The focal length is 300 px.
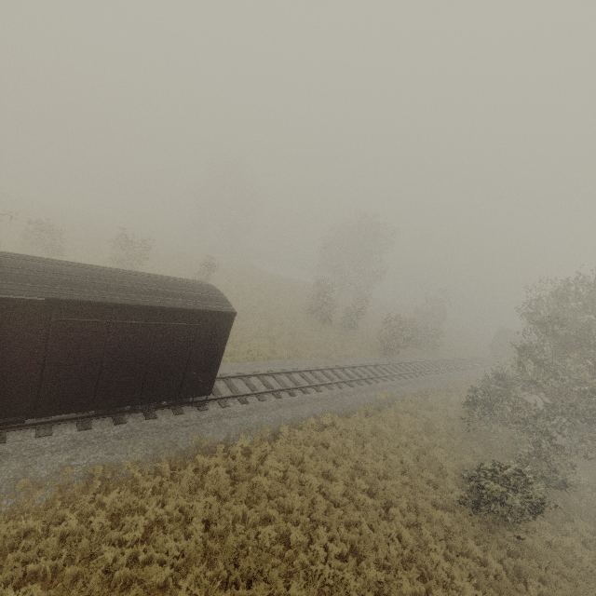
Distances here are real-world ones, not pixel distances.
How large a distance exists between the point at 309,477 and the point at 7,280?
37.7 ft

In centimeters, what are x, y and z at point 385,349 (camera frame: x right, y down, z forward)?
(850, 504, 2908)

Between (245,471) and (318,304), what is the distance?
75.0 feet

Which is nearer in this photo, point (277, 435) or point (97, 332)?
point (97, 332)

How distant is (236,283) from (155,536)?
3053 cm

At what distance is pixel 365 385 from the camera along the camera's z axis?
67.7 ft

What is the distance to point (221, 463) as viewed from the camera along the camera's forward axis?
1077 cm

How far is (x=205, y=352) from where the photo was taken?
10992 mm

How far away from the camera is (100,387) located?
9.11 m

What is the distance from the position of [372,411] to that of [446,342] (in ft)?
110

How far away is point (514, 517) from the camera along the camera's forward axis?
13.3 meters

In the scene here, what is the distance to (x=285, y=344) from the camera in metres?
23.3

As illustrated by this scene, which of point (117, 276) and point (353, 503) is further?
point (353, 503)

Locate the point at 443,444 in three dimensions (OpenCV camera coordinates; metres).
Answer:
(8.44, 8.50, 17.27)

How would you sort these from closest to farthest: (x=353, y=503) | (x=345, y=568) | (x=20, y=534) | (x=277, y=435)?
(x=20, y=534) < (x=345, y=568) < (x=353, y=503) < (x=277, y=435)

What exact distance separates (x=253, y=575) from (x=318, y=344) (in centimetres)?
1926

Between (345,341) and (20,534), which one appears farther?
(345,341)

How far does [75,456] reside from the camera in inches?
356

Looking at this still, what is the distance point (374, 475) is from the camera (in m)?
13.0

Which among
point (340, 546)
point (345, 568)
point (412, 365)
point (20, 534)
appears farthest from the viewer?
point (412, 365)

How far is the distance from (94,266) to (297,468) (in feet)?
35.0

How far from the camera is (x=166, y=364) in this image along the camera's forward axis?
33.4ft
